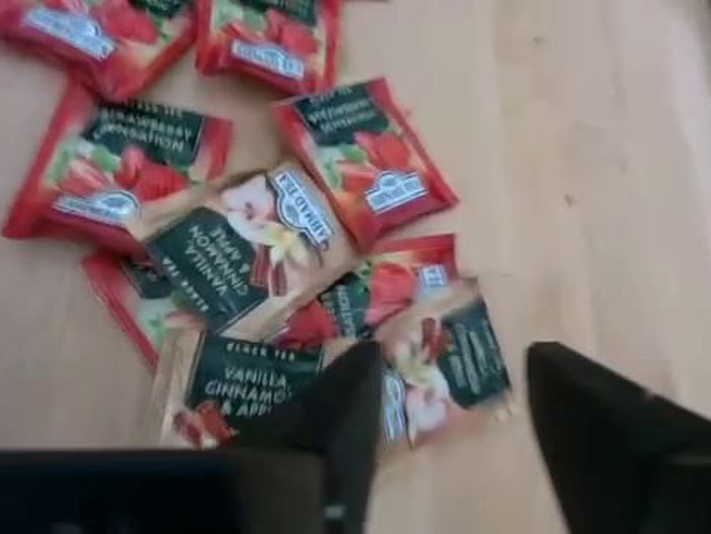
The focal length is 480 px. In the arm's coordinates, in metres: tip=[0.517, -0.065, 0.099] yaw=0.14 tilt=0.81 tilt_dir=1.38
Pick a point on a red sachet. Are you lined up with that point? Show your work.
Red sachet: at (265, 37)
Spot straight below the gripper: (357, 400)
Error right in the picture ~ -0.056 m
Error up in the picture ~ 0.157 m
Picture right, in the arm's axes = (cos(yaw), sin(yaw)) = (cos(0.14), sin(0.14)) = (0.990, 0.140)
Picture up, in the arm's axes = (-sin(yaw), cos(yaw)) = (-0.140, 0.990)
Move = error right * picture right + error up * picture up = -0.056 * (0.990, 0.140) + 0.157 * (-0.140, 0.990) = (-0.077, 0.148) m
New position = tip + move = (0.517, -0.065) + (-0.077, 0.148) = (0.440, 0.083) m
Length of the move = sqrt((-0.077)**2 + 0.148**2) = 0.167 m
Lined up (within 0.02 m)? 0.167 >= 0.02, so no
